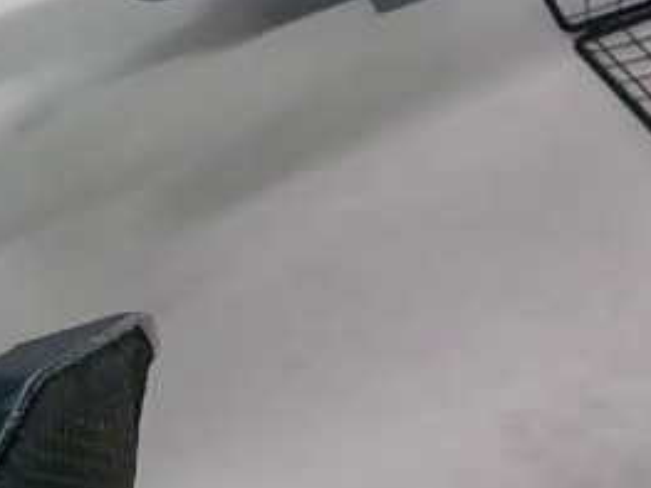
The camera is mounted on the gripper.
**What's the z-distance of the spot at (x=424, y=65) from the camera?
A: 18.7 centimetres
B: 37.8 centimetres**
B

**Which is at less depth: the spot at (x=100, y=449) or the spot at (x=167, y=219)?
A: the spot at (x=167, y=219)
B: the spot at (x=100, y=449)**
B

**Where along the depth axis is the spot at (x=132, y=201), counting from the camera?
A: 62.2 centimetres
B: 35.9 centimetres**
B

**The spot at (x=75, y=187) — depth?
A: 38.0 centimetres
B: 64.9 centimetres**
A

**From the camera, how far is the spot at (x=634, y=234)?
A: 13.8 centimetres
B: 53.9 centimetres
C: 27.3 centimetres
D: 7.0 centimetres**
C

**What depth would a depth sensor at the camera report for the spot at (x=466, y=38)?
A: 38.6 centimetres
B: 26.4 centimetres**
A

